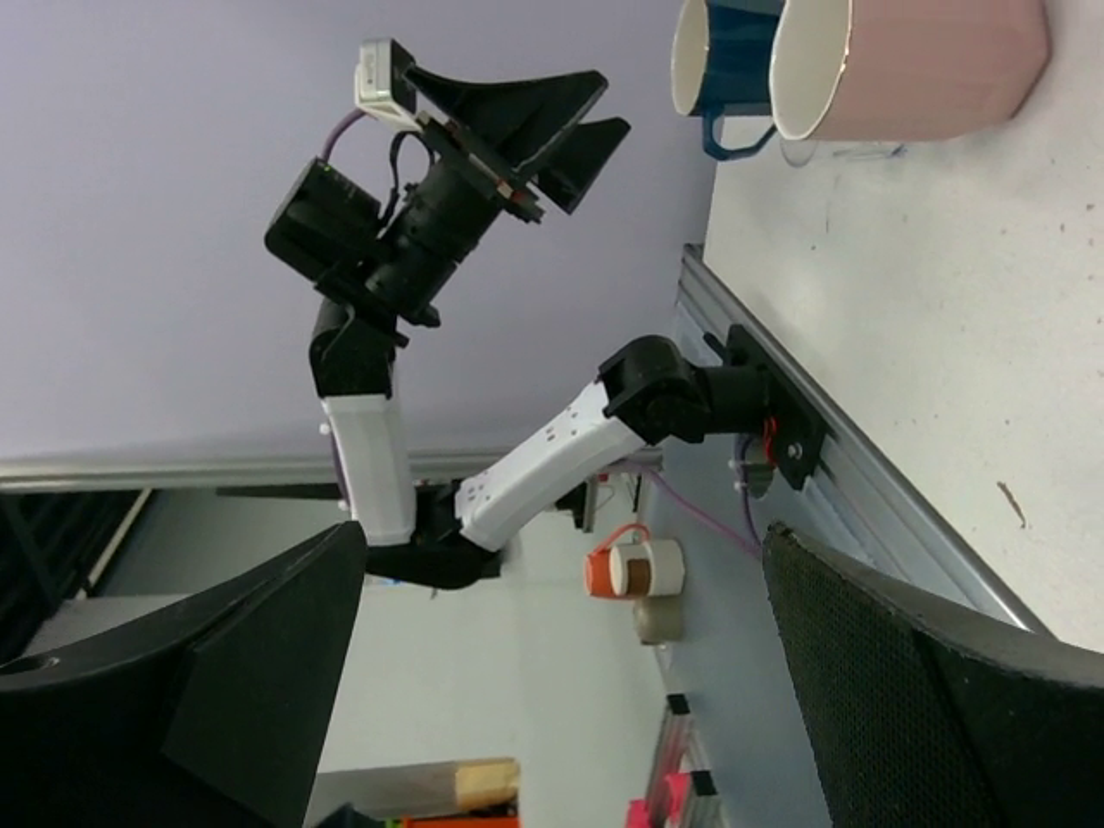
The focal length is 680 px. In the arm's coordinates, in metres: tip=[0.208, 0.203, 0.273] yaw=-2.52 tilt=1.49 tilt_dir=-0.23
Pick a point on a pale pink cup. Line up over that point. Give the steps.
Pale pink cup: at (865, 69)
Going straight down, the gripper lands: right of the picture
Gap right in the picture ≈ -0.139 m
Gap up in the picture ≈ 0.173 m
Picture right, in the arm's axes = (cos(yaw), sin(yaw)) = (cos(-2.52), sin(-2.52)) = (-0.813, -0.582)
Picture up, in the arm's axes = (-sin(yaw), cos(yaw)) = (0.582, -0.813)
Move = gap right × picture right + gap up × picture up = -0.139 × (-0.813, -0.582) + 0.173 × (0.582, -0.813) = (0.214, -0.060) m
Goal = tip + move = (0.208, 0.203) + (0.214, -0.060) = (0.422, 0.143) m
Distance to move = √(0.214² + (-0.060)²) = 0.222 m
Lined up before the move (within 0.02 m)? 0.222 ≥ 0.02, so no
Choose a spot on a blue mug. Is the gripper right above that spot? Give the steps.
Blue mug: at (721, 47)
Going straight down, the gripper lands: right of the picture
Gap right in the picture ≈ -0.305 m
Gap up in the picture ≈ 0.270 m
Picture right, in the arm's axes = (cos(yaw), sin(yaw)) = (cos(-2.52), sin(-2.52)) = (-0.813, -0.582)
Picture up, in the arm's axes = (-sin(yaw), cos(yaw)) = (0.582, -0.813)
Move = gap right × picture right + gap up × picture up = -0.305 × (-0.813, -0.582) + 0.270 × (0.582, -0.813) = (0.405, -0.042) m
Goal = tip + move = (0.208, 0.203) + (0.405, -0.042) = (0.613, 0.161) m
Distance to move = √(0.405² + (-0.042)²) = 0.407 m
Lined up (within 0.02 m)? 0.407 ≥ 0.02, so no
